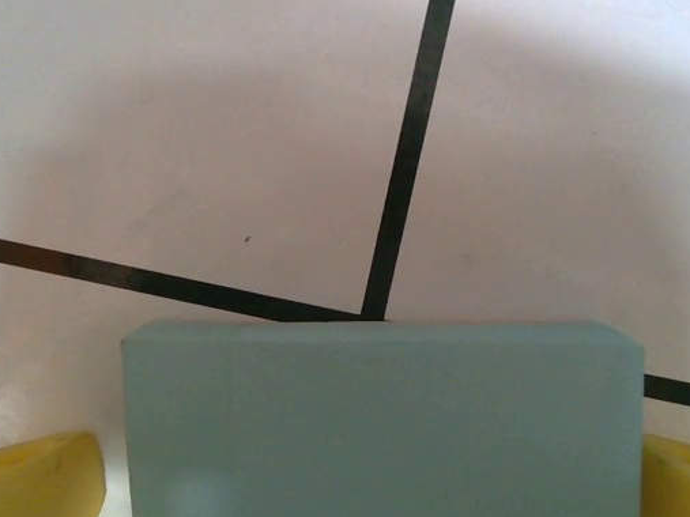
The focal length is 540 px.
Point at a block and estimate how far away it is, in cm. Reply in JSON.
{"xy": [384, 451], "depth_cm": 7.5}
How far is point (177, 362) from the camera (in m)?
0.08
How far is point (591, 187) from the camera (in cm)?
8.5
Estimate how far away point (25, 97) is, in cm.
8.5
